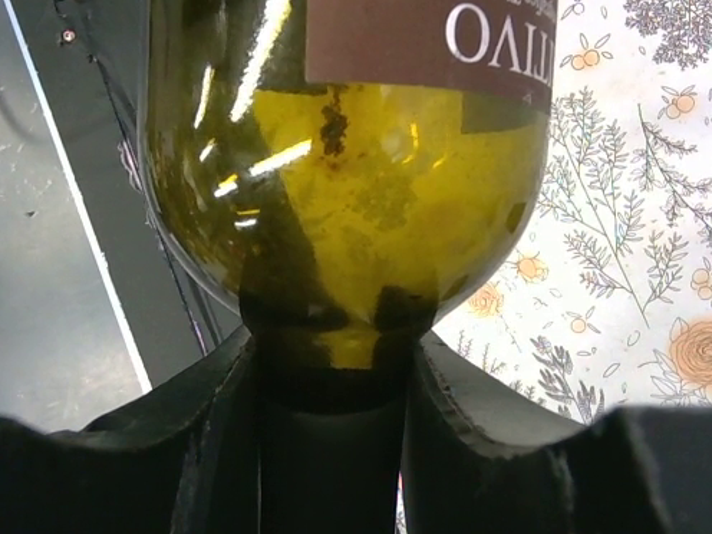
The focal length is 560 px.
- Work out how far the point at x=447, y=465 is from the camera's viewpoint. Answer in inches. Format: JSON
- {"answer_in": 2.9}
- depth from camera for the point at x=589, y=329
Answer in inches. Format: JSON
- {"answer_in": 14.6}
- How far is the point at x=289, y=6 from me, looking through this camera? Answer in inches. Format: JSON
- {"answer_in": 3.1}
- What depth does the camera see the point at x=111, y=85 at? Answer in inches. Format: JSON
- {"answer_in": 17.3}
